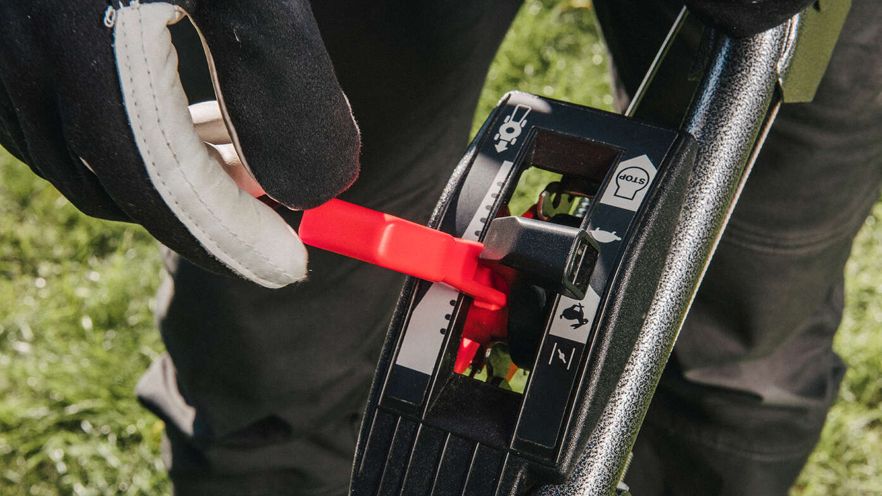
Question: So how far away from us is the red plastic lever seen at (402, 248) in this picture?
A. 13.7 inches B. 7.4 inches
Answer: A. 13.7 inches

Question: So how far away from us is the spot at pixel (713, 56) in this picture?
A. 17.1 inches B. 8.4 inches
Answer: A. 17.1 inches

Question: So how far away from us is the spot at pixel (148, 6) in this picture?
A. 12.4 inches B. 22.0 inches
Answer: A. 12.4 inches

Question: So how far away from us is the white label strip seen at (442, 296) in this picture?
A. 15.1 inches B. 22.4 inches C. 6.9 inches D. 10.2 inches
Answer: A. 15.1 inches

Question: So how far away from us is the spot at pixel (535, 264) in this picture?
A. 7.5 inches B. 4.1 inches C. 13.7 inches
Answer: C. 13.7 inches

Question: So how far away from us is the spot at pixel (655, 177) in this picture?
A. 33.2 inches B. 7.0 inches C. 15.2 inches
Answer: C. 15.2 inches

